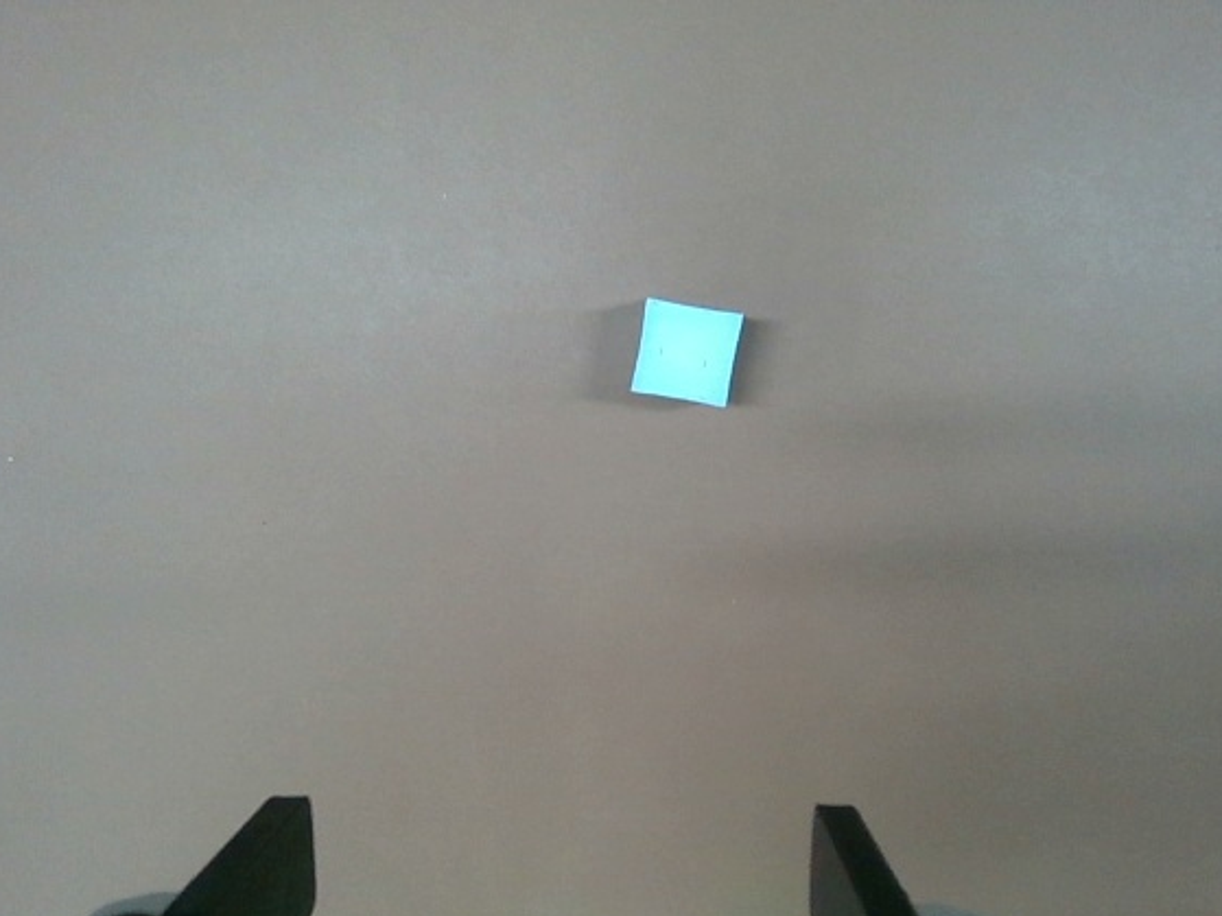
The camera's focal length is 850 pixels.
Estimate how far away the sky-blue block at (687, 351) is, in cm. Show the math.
Real size ≈ 5.9 cm
Opposite edges: (679, 400), (695, 307)
Size in pixels = √((695 − 679)² + (400 − 307)²) = 94 px
Distance from the camera = focal length × real size / size in pixels = 850 × 5.9 / 94 = 53.4 cm
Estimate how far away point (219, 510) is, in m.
0.627
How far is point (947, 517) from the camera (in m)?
0.597
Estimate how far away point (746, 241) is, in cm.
56.3
